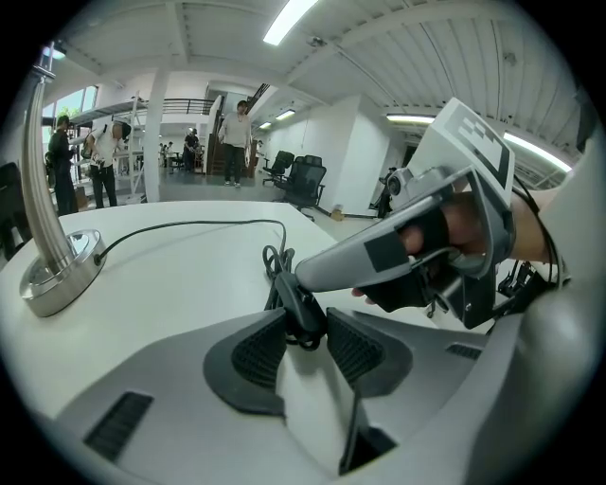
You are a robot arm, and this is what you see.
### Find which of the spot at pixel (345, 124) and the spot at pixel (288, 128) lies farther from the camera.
The spot at pixel (288, 128)

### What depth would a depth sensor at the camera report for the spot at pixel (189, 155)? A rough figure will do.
11 ft

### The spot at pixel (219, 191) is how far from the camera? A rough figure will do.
10 ft

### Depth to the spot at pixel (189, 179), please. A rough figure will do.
10 ft

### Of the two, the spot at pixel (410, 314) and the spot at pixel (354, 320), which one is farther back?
The spot at pixel (410, 314)

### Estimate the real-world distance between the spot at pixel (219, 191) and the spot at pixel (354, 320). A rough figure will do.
12 ft

